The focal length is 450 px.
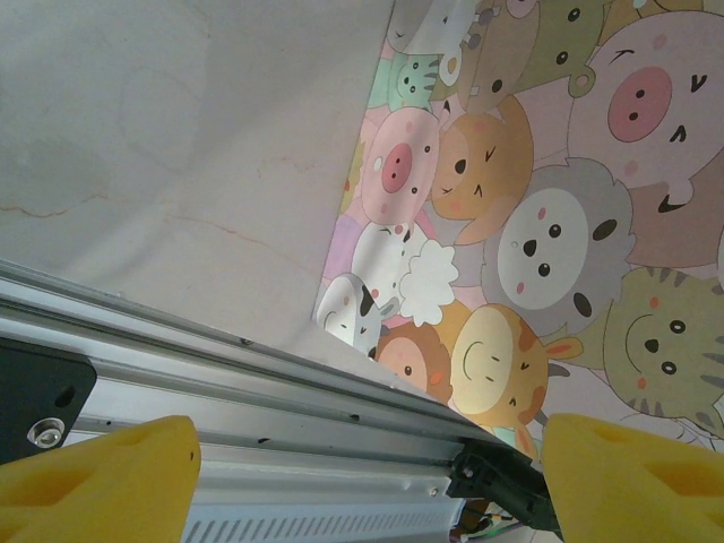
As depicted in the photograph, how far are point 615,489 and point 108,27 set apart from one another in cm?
22.7

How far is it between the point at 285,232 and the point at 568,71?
167mm

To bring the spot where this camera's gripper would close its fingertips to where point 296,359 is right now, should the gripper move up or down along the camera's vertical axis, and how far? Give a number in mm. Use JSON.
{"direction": "down", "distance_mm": 26}

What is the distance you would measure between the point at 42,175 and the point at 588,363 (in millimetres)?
231

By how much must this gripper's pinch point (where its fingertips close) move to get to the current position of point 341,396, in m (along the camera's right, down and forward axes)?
(-0.019, 0.064, 0.257)

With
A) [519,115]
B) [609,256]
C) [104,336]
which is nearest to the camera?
[609,256]

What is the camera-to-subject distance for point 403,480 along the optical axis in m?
0.44

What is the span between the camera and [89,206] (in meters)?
0.20

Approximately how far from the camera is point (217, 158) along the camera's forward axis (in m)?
0.23

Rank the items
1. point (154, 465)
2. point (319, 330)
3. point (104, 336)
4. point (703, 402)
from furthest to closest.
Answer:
point (319, 330)
point (104, 336)
point (703, 402)
point (154, 465)

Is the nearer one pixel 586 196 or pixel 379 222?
pixel 586 196

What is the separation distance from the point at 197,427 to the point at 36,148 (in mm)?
175

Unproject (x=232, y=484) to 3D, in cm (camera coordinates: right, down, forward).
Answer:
(-8.9, 14.5, 30.1)

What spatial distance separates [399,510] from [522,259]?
0.37m

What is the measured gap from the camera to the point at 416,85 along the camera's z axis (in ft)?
0.81

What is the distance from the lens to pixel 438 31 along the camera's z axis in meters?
0.24

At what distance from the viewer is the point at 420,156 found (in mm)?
241

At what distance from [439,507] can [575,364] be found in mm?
417

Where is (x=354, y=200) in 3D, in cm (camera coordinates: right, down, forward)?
(-0.5, -4.3, 27.6)

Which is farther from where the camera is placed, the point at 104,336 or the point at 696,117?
the point at 104,336

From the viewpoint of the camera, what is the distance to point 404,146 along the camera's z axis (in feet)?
0.82

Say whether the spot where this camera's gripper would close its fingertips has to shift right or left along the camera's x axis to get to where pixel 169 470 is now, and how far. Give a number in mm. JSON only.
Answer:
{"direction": "left", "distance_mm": 38}

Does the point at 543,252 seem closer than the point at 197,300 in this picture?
Yes

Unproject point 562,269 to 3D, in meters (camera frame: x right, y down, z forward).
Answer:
(0.080, 0.000, 0.176)

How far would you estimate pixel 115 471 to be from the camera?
0.07m

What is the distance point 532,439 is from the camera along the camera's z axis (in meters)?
0.18

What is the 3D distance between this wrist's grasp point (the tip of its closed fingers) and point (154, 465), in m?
0.04
